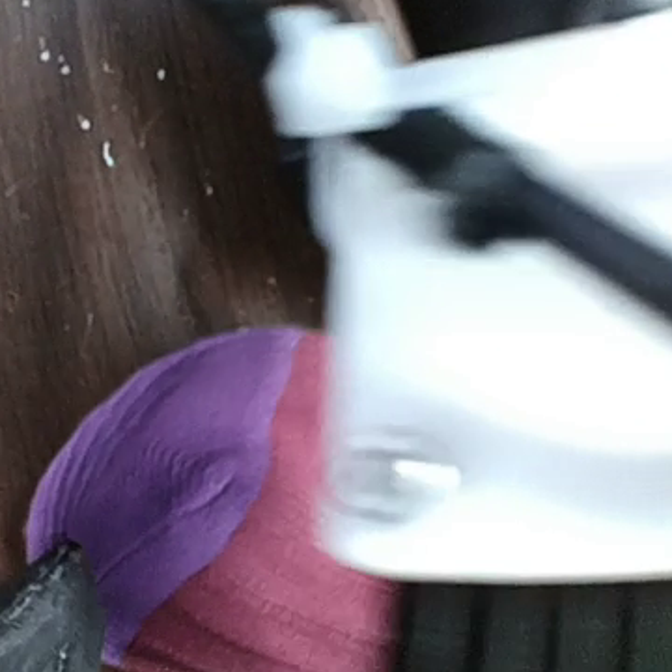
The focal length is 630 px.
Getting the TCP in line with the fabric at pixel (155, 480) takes 3.7 cm to the left and 0.8 cm up.
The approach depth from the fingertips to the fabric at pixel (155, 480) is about 1.7 cm.
